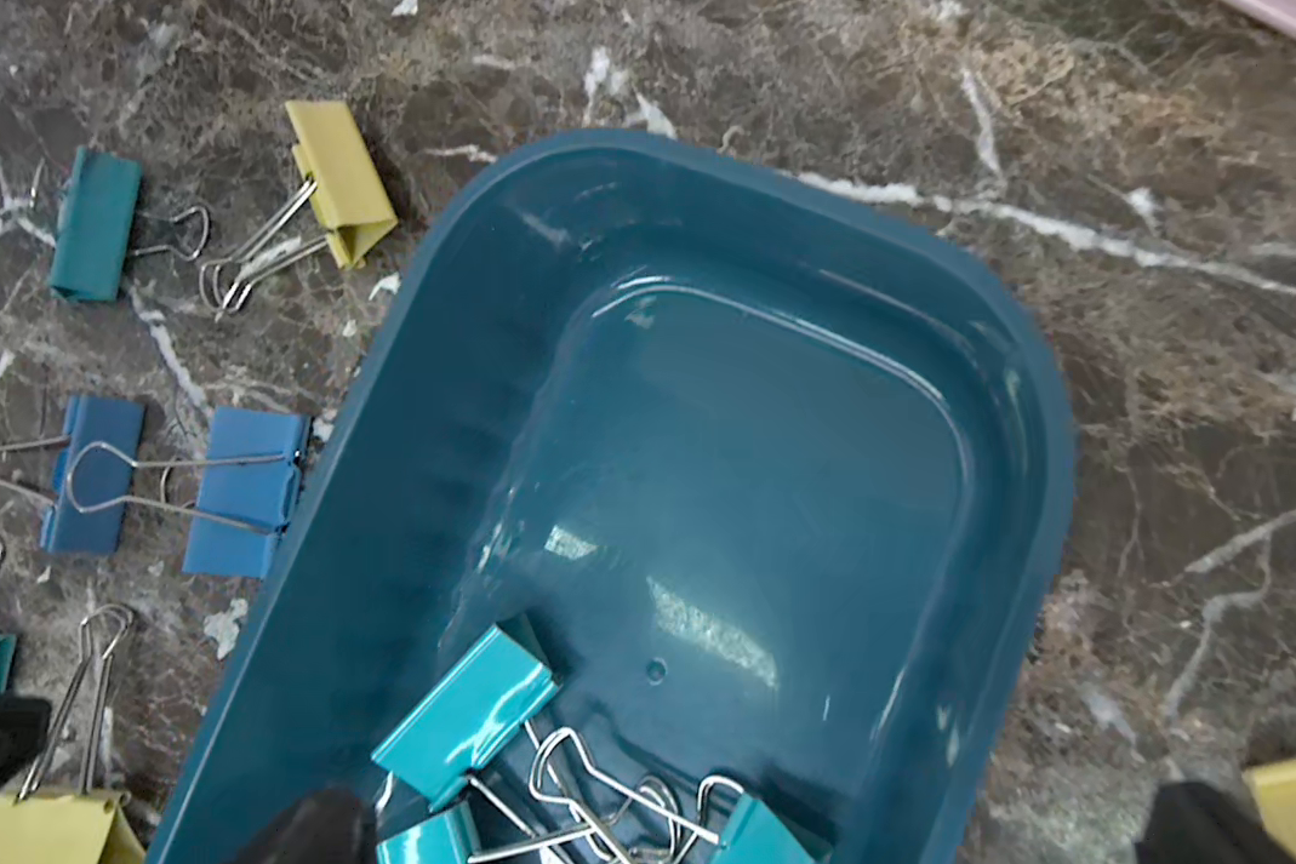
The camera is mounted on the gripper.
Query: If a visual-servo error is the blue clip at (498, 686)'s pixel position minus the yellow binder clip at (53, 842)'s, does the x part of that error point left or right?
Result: right
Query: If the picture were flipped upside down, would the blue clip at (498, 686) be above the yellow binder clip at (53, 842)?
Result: no
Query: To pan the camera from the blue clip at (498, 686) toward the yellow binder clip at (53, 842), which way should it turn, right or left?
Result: left
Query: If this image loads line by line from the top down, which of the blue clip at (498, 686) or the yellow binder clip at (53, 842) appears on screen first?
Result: the blue clip
